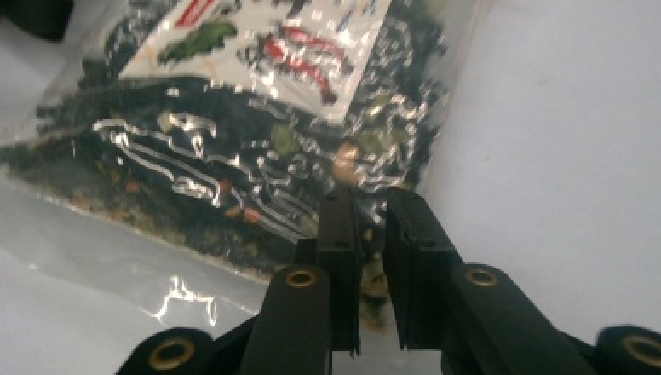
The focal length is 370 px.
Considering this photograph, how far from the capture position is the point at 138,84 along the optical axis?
136 millimetres

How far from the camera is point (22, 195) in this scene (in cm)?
14.4

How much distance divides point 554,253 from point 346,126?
3.50 inches

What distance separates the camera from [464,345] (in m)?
0.06

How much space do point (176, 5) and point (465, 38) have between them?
14.1cm

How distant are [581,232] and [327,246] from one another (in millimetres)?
111

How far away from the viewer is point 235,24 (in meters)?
0.16

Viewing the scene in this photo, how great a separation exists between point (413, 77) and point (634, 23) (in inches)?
5.90

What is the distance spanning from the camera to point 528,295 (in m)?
0.12

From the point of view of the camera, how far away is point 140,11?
0.17 meters

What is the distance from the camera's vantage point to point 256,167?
0.12 meters

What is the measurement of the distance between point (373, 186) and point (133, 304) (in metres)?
0.09

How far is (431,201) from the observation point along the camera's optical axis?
14.2 cm

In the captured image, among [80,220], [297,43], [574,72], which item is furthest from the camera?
[574,72]

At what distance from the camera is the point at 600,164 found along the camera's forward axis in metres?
0.15

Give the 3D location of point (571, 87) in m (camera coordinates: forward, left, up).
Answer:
(0.178, -0.118, 0.049)

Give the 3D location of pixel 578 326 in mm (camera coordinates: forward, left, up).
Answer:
(117, -81, -45)

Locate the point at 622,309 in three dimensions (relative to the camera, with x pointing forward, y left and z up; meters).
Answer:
(0.120, -0.098, -0.041)

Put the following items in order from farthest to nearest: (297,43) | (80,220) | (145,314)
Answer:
(297,43), (80,220), (145,314)

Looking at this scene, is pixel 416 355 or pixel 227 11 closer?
pixel 416 355

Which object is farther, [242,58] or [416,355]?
[242,58]

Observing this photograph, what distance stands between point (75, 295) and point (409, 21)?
0.567ft

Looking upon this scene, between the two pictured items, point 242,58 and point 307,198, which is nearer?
point 307,198
